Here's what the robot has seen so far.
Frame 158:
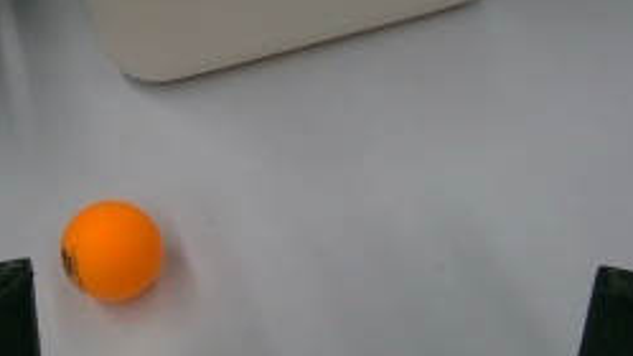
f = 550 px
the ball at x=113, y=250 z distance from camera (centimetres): 21
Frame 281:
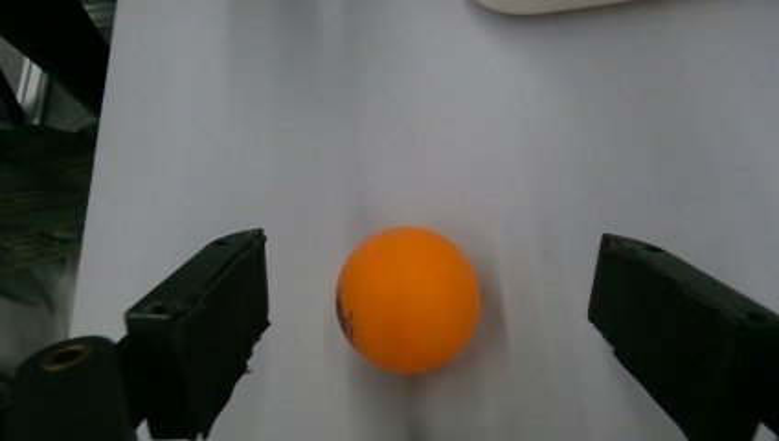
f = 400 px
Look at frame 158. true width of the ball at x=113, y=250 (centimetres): 4
